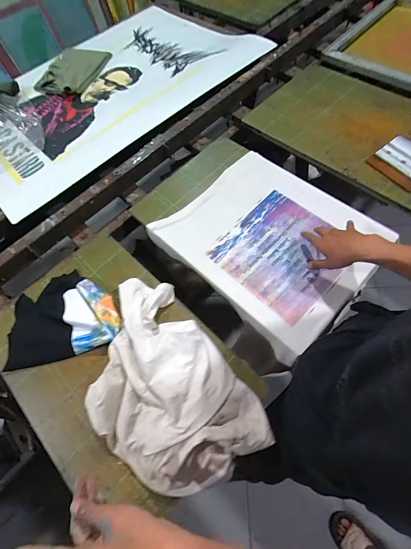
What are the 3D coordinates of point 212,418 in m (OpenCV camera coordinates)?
(0.012, 0.249, 0.487)

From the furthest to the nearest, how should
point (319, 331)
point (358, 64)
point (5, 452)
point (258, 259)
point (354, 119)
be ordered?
1. point (5, 452)
2. point (358, 64)
3. point (354, 119)
4. point (258, 259)
5. point (319, 331)

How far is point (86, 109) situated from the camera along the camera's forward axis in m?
1.014

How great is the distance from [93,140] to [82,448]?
0.872 m

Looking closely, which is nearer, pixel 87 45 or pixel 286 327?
pixel 286 327

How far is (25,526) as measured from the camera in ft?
4.163

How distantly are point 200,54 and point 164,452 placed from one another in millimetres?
1228

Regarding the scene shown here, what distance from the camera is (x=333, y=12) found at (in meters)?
1.013

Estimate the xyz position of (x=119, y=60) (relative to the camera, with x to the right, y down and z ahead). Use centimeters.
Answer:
(-33.5, -82.9, 109.0)

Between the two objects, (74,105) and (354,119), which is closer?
(354,119)

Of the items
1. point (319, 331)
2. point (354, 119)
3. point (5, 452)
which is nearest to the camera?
point (319, 331)

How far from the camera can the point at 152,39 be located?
1.131 metres

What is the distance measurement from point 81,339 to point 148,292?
0.177m

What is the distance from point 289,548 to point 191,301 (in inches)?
43.14

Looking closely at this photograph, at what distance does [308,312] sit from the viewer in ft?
2.024

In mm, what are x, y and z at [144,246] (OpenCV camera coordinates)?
(-319, -144, 1468)

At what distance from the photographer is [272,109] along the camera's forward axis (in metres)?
0.895

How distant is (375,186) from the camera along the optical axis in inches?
28.78

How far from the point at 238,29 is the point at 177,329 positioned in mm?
1444

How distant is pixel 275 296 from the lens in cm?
64.1

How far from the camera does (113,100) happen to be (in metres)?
0.996

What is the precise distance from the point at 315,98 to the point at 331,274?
1.961ft

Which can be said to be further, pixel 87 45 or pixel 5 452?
pixel 87 45
